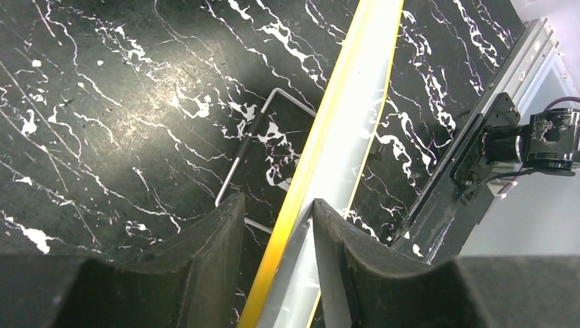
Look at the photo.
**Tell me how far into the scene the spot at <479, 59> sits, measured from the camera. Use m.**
0.521

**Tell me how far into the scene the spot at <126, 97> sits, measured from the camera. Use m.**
0.289

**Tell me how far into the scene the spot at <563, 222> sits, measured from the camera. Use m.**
0.659

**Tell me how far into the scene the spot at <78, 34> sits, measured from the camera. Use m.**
0.270

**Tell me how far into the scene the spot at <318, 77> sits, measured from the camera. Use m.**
0.382

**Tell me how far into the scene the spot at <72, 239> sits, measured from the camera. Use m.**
0.272

